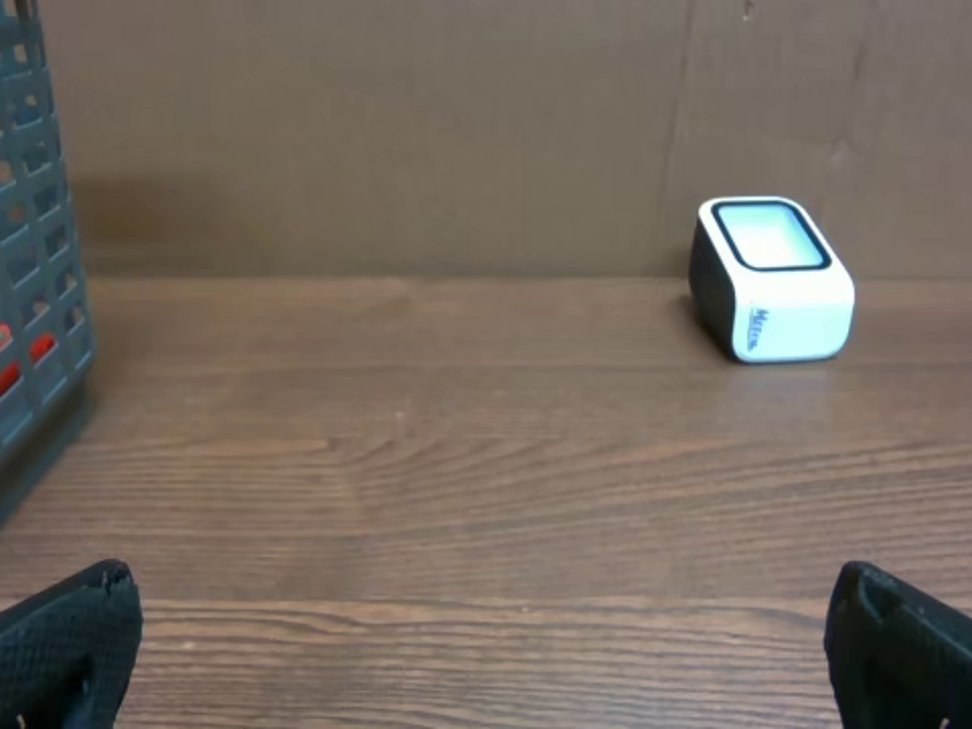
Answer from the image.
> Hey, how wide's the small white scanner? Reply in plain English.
4.6in wide.
